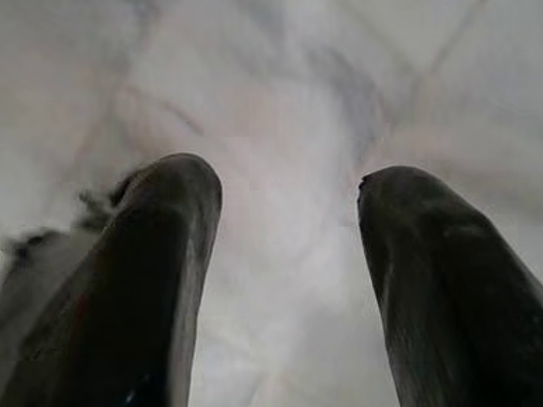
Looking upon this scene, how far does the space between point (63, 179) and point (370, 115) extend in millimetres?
364

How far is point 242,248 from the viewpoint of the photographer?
0.67 metres

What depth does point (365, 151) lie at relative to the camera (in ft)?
2.19

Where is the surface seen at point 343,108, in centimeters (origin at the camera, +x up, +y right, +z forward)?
(11.3, 8.4, 65.6)

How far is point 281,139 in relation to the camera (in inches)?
25.75

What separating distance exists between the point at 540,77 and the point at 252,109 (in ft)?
1.16

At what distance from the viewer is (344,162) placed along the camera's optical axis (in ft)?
2.19

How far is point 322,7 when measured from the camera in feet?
2.08

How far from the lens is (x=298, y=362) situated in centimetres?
70.4

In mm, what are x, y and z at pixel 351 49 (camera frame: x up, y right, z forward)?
(180, 93, 645)

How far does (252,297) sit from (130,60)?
31.1 centimetres

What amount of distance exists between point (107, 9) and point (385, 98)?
0.34 metres

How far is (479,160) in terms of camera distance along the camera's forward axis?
2.253ft

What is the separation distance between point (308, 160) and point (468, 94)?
207 millimetres

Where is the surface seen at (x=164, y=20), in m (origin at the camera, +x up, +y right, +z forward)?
(0.208, -0.121, 0.615)

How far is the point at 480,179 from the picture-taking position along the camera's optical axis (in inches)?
27.23

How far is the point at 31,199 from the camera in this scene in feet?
2.08

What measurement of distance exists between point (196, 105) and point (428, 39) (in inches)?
11.17
